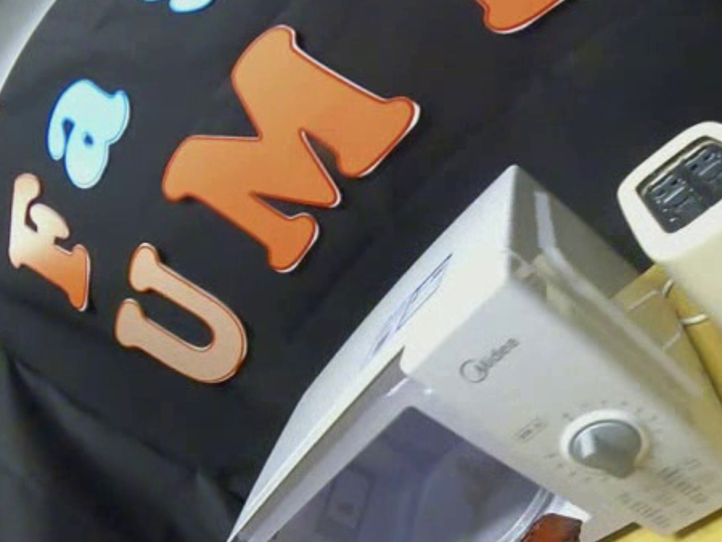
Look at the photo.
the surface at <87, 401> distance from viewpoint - 111 cm.
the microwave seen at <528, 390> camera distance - 23 cm.
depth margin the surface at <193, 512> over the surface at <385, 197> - 31 cm.
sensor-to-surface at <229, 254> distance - 85 cm.
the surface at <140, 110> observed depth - 78 cm.
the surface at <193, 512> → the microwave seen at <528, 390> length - 108 cm.
